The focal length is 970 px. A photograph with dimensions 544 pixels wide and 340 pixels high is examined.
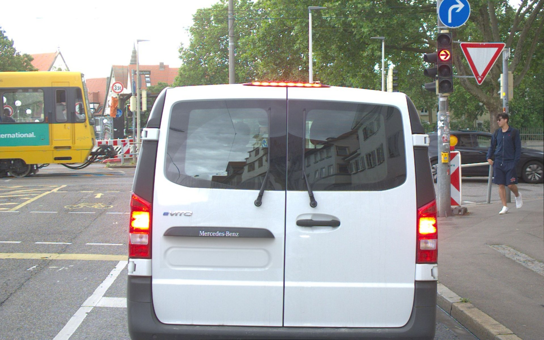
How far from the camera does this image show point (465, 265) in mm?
11167

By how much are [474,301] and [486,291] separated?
0.51 meters

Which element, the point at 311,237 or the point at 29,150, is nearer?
the point at 311,237

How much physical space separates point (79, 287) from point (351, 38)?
40682 millimetres

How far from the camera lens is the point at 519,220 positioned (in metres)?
16.8

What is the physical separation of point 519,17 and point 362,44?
8.75m

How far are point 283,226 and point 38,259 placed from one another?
7.09 m

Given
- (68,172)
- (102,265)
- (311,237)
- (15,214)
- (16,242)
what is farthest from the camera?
(68,172)

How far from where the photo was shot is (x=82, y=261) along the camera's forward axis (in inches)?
460

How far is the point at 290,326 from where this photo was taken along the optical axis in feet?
17.8

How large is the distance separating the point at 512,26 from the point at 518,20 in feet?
3.96

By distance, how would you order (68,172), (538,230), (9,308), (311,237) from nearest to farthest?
(311,237), (9,308), (538,230), (68,172)

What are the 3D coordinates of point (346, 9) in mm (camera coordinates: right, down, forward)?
(3323, -6764, 42093)

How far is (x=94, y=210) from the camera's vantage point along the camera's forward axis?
1860 centimetres

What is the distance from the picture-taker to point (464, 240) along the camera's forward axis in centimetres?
1410

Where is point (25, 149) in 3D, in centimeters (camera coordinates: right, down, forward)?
(-792, -56, 3143)

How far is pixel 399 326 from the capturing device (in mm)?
5456

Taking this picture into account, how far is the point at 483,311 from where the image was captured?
27.7 feet

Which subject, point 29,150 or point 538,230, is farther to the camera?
point 29,150

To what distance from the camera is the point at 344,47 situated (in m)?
49.3

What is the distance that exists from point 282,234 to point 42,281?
5478mm

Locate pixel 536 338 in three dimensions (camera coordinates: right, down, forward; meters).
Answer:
(2.01, 1.29, 7.32)

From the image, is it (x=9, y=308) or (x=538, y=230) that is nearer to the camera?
(x=9, y=308)
